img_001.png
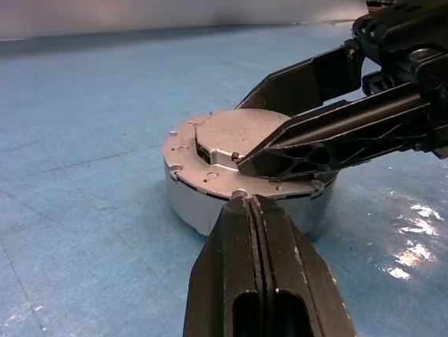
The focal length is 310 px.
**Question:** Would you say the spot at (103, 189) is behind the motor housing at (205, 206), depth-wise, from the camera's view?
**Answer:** yes

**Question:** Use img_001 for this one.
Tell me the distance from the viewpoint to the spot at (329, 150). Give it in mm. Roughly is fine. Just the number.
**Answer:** 117

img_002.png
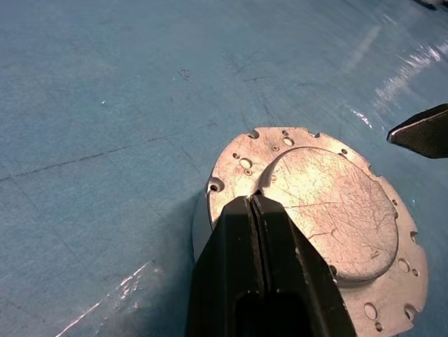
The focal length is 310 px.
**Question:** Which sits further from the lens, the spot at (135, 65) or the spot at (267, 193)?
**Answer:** spot at (135, 65)

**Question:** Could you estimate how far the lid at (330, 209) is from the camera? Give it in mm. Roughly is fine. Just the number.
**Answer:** 109

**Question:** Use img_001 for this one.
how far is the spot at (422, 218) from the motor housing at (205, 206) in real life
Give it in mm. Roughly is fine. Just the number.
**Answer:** 137

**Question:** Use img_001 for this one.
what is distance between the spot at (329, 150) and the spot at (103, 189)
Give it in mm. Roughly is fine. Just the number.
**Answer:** 136

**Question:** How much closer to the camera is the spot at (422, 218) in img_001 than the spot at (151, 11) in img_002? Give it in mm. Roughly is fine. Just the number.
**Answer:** 66

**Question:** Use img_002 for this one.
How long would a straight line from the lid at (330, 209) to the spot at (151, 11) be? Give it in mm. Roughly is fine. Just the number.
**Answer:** 222

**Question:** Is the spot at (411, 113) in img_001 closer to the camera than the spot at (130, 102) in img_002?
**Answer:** yes

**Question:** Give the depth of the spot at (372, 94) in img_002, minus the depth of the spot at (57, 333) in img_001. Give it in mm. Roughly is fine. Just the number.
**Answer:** 186

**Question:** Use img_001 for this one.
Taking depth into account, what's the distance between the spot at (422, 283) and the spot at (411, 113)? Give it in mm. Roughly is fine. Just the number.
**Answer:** 85

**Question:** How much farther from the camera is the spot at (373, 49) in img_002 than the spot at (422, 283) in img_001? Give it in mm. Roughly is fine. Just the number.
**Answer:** 236

